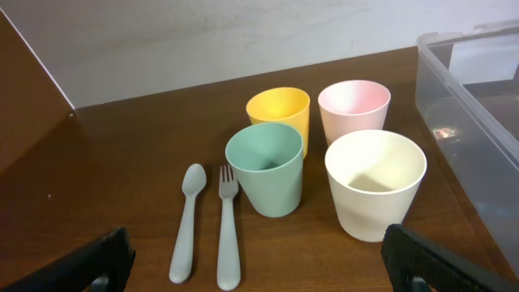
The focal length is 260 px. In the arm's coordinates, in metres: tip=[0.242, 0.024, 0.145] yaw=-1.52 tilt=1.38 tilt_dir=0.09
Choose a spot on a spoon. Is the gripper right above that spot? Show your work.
Spoon: at (195, 179)
Spot straight below the gripper: below the image
Gap right in the image ≈ -0.117 m
Gap up in the image ≈ 0.201 m
Image right, in the arm's axes = (cos(yaw), sin(yaw)) = (cos(-1.52), sin(-1.52)) = (0.051, -0.999)
Image up, in the arm's axes = (-sin(yaw), cos(yaw)) = (0.999, 0.051)
Move = gap right × image right + gap up × image up = -0.117 × (0.051, -0.999) + 0.201 × (0.999, 0.051) = (0.195, 0.127) m
New position = tip + move = (0.242, 0.024) + (0.195, 0.127) = (0.437, 0.151) m
Distance to move = √(0.195² + 0.127²) = 0.233 m
Lined up (within 0.02 m)? 0.233 ≥ 0.02, so no
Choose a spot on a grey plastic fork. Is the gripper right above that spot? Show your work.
Grey plastic fork: at (228, 274)
Spot straight below the gripper: below the image
Gap right in the image ≈ -0.059 m
Gap up in the image ≈ 0.067 m
Image right, in the arm's axes = (cos(yaw), sin(yaw)) = (cos(-1.52), sin(-1.52)) = (0.051, -0.999)
Image up, in the arm's axes = (-sin(yaw), cos(yaw)) = (0.999, 0.051)
Move = gap right × image right + gap up × image up = -0.059 × (0.051, -0.999) + 0.067 × (0.999, 0.051) = (0.064, 0.062) m
New position = tip + move = (0.242, 0.024) + (0.064, 0.062) = (0.306, 0.086) m
Distance to move = √(0.064² + 0.062²) = 0.089 m
Lined up (within 0.02 m)? 0.089 ≥ 0.02, so no
